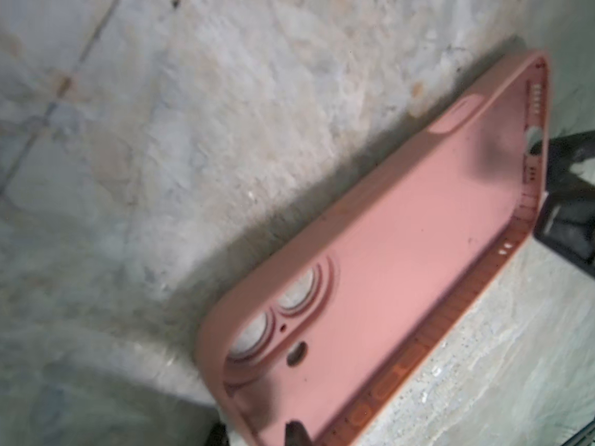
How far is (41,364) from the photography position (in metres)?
0.058

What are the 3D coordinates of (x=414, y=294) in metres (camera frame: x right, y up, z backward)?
(0.041, -0.024, -0.132)

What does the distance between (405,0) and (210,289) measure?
8.5cm

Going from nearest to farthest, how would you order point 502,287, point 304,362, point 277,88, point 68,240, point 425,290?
point 68,240 < point 277,88 < point 304,362 < point 425,290 < point 502,287

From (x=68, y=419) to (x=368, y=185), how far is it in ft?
0.281

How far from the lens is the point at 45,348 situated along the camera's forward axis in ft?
0.191

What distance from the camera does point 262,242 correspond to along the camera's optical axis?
8.5 cm

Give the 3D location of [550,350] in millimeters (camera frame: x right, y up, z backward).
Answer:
(185, -89, -283)

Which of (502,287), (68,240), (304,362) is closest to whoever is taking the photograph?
(68,240)

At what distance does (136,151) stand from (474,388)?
0.698ft

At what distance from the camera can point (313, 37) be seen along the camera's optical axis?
0.081 meters

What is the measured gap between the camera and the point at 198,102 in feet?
0.219

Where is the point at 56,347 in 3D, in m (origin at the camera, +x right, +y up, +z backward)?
(-0.045, -0.022, -0.059)

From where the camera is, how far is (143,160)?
62mm

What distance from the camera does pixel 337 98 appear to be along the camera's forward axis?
0.089m

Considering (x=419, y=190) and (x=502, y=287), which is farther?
(x=502, y=287)

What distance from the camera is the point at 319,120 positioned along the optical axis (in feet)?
0.287

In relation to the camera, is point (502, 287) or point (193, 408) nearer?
point (193, 408)

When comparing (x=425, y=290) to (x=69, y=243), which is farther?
(x=425, y=290)

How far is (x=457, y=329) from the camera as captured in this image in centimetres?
16.9

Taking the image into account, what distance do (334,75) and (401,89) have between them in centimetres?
2.6

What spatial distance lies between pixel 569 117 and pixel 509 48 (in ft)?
0.243

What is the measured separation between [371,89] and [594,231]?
73mm
